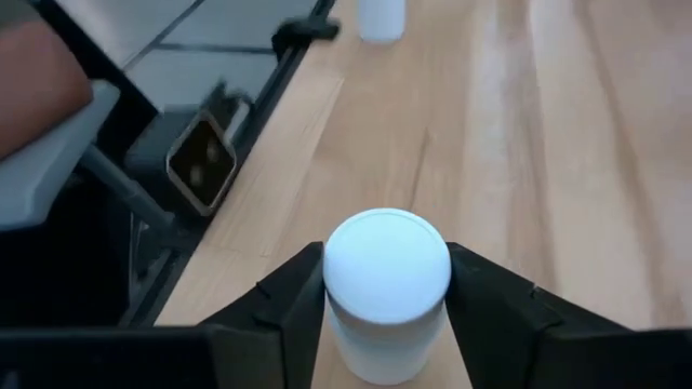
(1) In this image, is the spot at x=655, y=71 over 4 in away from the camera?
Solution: Yes.
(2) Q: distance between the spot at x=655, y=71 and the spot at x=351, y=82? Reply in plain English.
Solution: A straight line from the spot at x=655, y=71 to the spot at x=351, y=82 would be 212 mm long.
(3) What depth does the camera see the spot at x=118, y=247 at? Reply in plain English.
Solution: The distance from the camera to the spot at x=118, y=247 is 621 mm.
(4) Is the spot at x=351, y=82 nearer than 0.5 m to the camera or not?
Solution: Yes.
